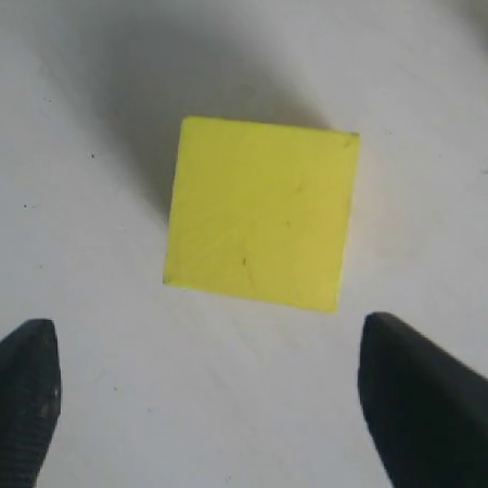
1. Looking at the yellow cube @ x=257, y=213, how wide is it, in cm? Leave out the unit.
5.9
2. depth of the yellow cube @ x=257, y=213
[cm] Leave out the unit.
17.6
